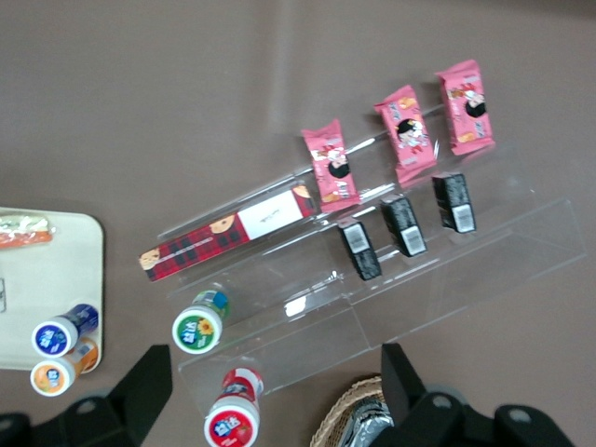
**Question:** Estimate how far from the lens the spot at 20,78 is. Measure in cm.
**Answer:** Depth: 54.2 cm.

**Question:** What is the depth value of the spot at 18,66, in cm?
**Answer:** 54.0 cm or so.

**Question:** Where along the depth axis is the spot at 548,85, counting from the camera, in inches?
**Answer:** Roughly 21.6 in.

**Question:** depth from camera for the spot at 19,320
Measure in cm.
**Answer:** The spot at 19,320 sits about 58.6 cm away.

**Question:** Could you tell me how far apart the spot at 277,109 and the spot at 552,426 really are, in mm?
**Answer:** Best guess: 526 mm.

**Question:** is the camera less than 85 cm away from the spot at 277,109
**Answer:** yep

